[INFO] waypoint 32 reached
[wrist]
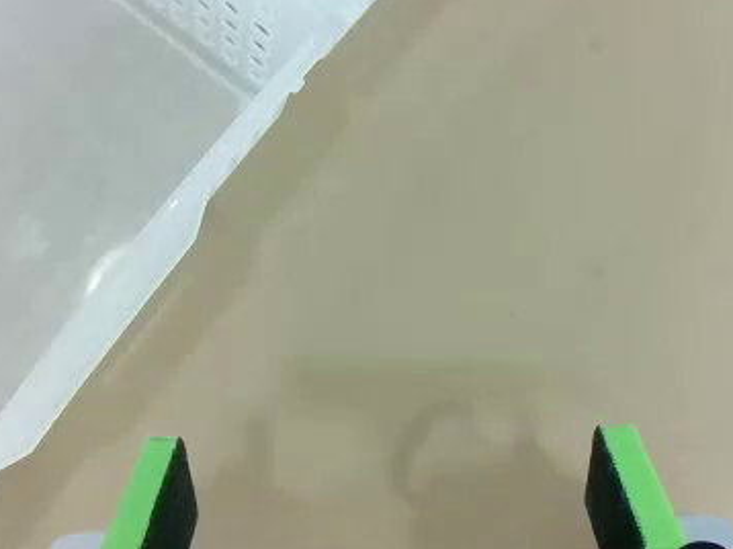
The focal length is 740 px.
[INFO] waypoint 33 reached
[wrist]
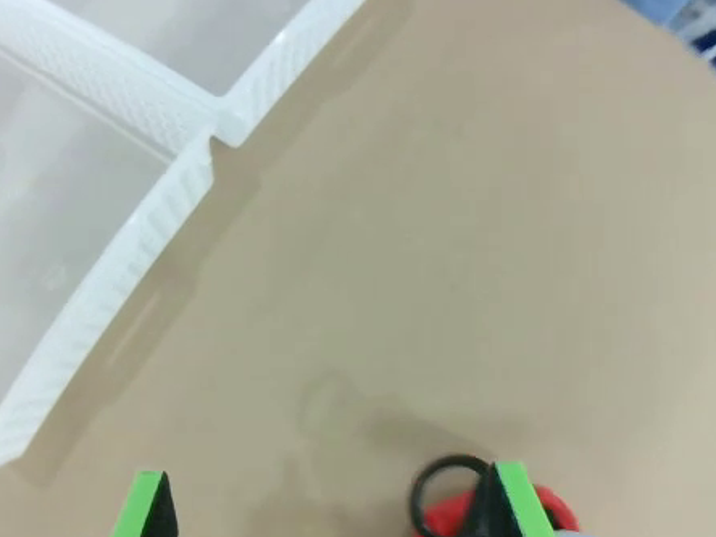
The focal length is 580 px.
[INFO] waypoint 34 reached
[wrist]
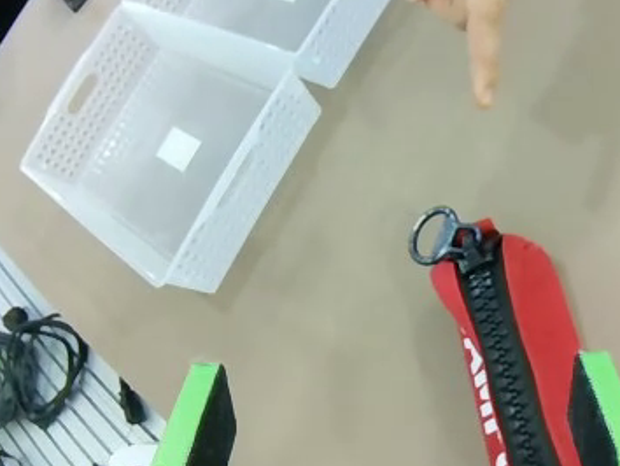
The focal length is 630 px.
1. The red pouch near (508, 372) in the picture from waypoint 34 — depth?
Its depth is about 32.2 centimetres.
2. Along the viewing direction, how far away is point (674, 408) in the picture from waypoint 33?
Around 31.2 centimetres.
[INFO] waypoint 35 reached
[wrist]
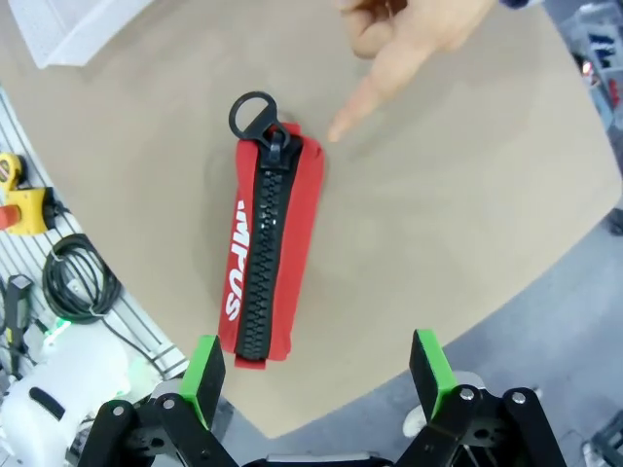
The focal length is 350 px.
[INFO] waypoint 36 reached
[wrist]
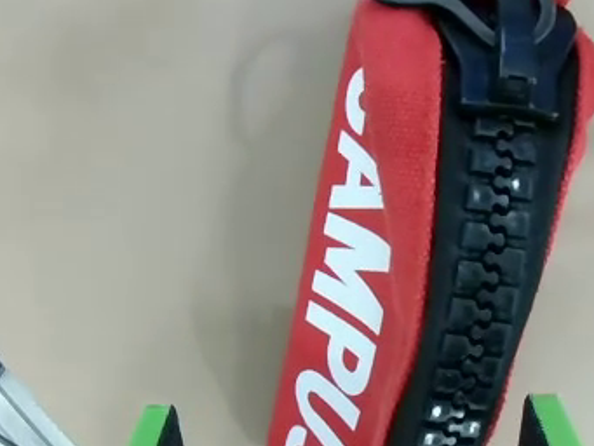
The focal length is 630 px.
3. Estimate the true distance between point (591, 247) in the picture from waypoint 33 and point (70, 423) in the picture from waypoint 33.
About 31.2 centimetres, straight-line.
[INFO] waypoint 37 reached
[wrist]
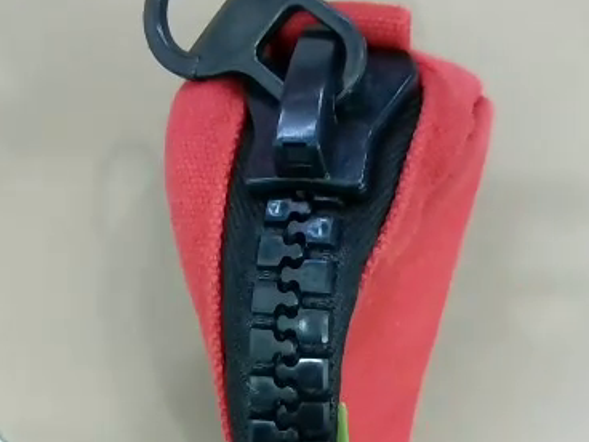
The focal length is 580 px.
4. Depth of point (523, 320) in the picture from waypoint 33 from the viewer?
31.6 centimetres.
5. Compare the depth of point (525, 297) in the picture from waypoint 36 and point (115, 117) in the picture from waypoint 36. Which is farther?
Point (115, 117) in the picture from waypoint 36 sits farther back.
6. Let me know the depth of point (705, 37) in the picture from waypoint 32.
Roughly 29.7 centimetres from the viewpoint.
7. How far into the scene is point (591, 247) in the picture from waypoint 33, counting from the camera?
Somewhere near 32.8 centimetres.
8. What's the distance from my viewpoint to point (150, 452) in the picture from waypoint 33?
It's roughly 28.6 centimetres from the lens.
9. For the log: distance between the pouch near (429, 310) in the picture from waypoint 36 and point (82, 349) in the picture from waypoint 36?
I get 18.0 centimetres.
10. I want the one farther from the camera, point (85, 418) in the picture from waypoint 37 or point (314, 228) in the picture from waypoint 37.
That would be point (85, 418) in the picture from waypoint 37.
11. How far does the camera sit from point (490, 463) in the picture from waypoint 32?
Estimated at 26.6 centimetres.
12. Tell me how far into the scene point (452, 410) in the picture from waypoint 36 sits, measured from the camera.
13.6 centimetres, roughly.
